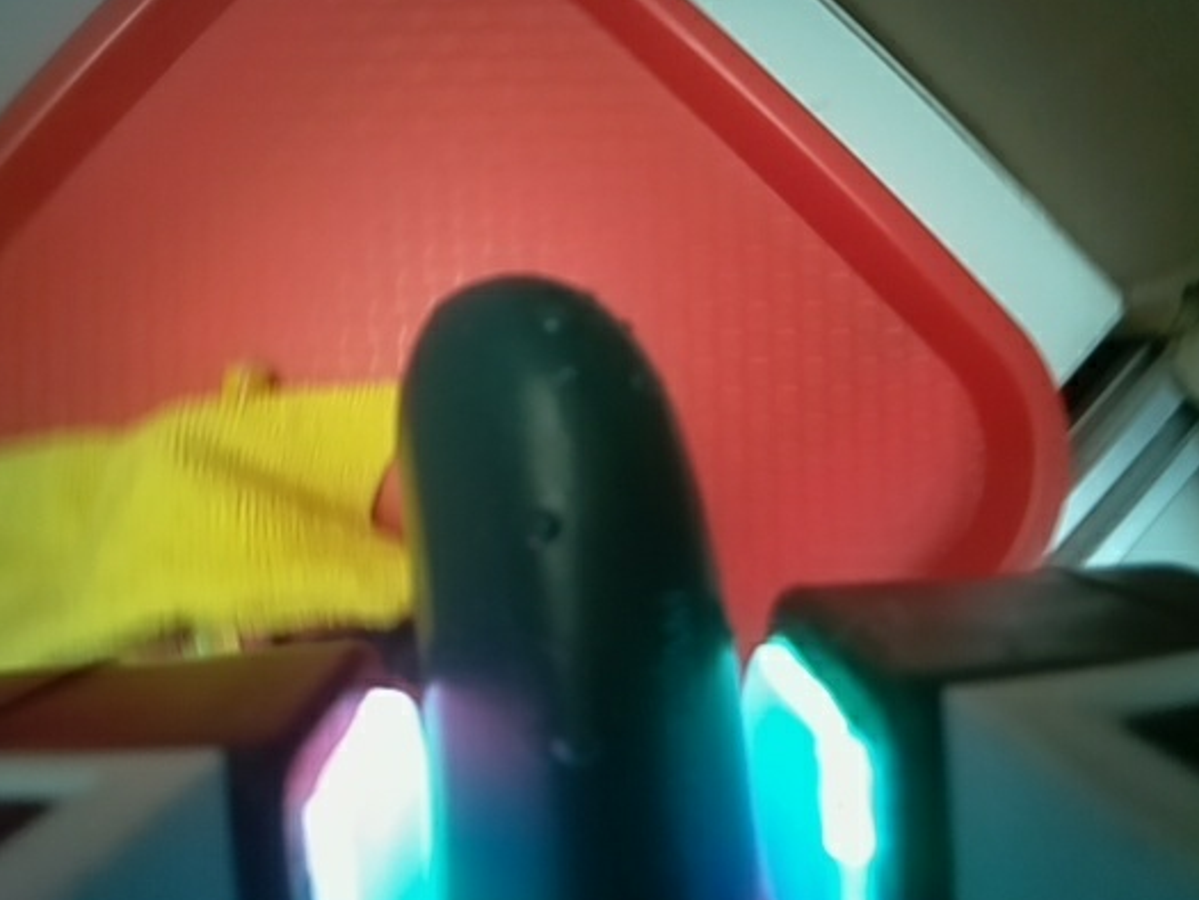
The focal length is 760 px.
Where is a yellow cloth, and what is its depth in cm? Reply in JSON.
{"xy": [213, 519], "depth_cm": 16.3}
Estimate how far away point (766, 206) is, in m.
0.225
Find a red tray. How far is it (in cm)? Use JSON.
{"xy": [371, 92], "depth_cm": 21.9}
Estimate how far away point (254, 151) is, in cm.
21.7
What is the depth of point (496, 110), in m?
0.221
